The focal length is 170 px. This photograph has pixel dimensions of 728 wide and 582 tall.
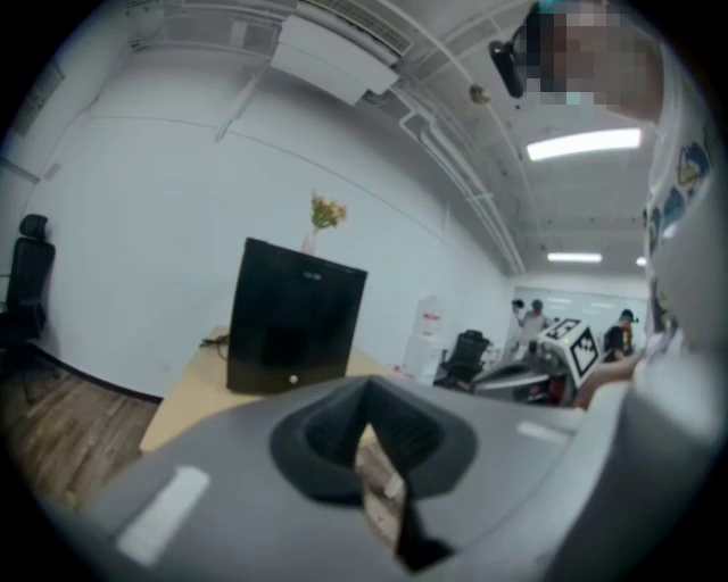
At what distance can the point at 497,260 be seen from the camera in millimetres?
3851

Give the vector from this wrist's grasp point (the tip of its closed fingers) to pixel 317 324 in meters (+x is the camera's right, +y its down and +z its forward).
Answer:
(-0.163, 0.054, 0.429)

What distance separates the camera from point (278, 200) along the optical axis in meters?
1.101

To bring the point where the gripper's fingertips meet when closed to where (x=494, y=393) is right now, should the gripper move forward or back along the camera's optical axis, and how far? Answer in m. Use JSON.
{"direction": "forward", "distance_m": 0.064}

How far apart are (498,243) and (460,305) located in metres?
1.571

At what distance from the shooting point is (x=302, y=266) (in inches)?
19.52

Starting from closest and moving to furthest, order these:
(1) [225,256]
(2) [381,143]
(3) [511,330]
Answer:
(1) [225,256] → (2) [381,143] → (3) [511,330]

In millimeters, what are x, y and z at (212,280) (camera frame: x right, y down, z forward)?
(-1008, -75, 902)

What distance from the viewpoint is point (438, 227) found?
2205mm

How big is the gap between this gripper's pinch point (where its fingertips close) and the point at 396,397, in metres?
0.026

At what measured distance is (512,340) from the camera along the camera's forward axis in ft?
12.611

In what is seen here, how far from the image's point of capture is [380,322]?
171.3cm

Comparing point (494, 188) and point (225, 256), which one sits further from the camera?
point (494, 188)

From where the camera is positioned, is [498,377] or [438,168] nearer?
[498,377]

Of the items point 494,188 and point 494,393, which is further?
point 494,188

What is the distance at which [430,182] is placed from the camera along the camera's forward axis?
2094 millimetres

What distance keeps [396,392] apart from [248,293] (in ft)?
1.576

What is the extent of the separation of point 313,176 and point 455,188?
248.1cm

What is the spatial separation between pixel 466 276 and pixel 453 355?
4.509ft

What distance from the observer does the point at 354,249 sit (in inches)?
58.69

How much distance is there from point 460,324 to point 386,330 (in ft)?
5.650

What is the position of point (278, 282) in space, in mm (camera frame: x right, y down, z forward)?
(-253, -26, 462)

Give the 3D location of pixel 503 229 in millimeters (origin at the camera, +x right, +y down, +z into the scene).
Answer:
(2333, -1066, 2358)

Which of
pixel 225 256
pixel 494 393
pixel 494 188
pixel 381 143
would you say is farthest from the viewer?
pixel 494 188

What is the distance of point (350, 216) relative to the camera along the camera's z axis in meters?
1.452

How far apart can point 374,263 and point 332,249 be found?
44.4cm

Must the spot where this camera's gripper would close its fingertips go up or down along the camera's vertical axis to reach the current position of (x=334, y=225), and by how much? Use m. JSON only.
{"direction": "up", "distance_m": 0.345}
